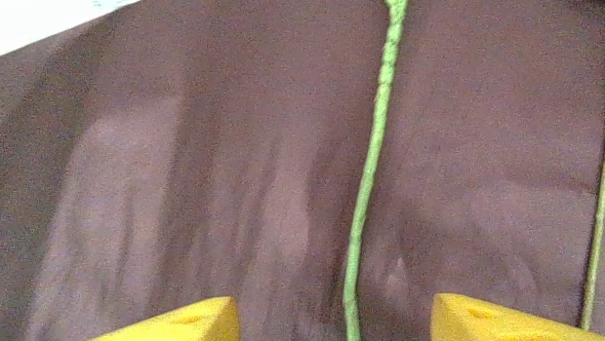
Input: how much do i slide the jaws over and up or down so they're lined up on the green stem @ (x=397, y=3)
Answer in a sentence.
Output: The gripper is lined up with the green stem @ (x=397, y=3) once it moves 3.2 centimetres to the right and 6.0 centimetres up.
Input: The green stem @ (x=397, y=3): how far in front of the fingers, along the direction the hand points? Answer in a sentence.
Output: For the fingertips to be even with the green stem @ (x=397, y=3), the arm must advance 13.6 centimetres.
